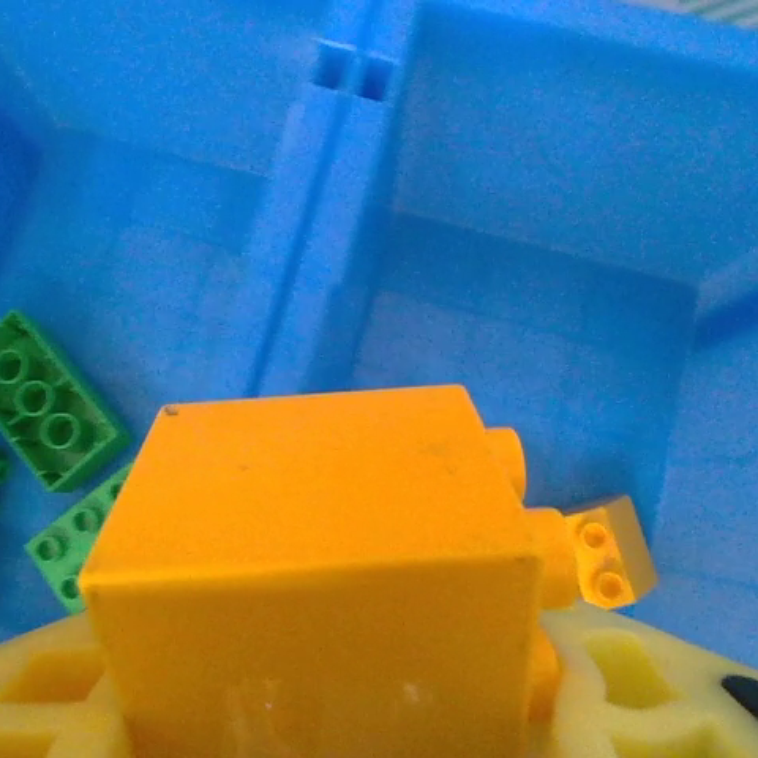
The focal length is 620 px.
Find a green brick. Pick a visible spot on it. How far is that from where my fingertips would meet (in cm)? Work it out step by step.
Where the fingertips would meet: pixel (334, 615), depth ≈ 9.3 cm
Green brick: pixel (49, 414), depth ≈ 22.6 cm
Ahead = object depth − fingertip depth = 22.6 − 9.3 = 13.3 cm
Right of the fingertips ≈ -10.2 cm
Down from the fingertips ≈ -2.3 cm
Total distance = √(ahead² + right² + down²) = √(13.3² + (-10.2)² + (-2.3)²) = 16.9 cm
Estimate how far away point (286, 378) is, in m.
0.14
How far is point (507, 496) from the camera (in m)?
0.06
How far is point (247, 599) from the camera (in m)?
0.06
